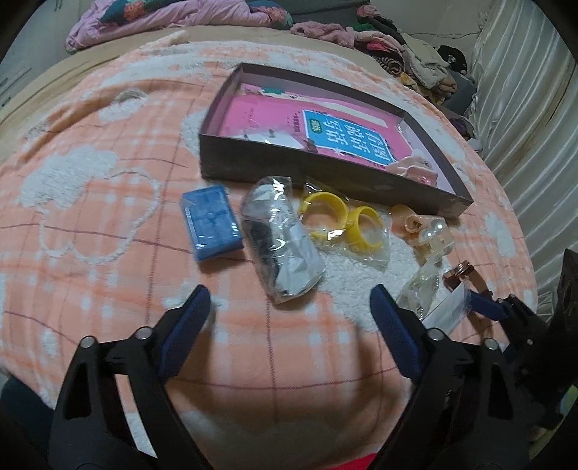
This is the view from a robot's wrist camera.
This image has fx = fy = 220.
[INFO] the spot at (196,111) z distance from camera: 22 cm
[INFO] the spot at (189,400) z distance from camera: 9 cm
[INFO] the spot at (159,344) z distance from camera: 7 cm
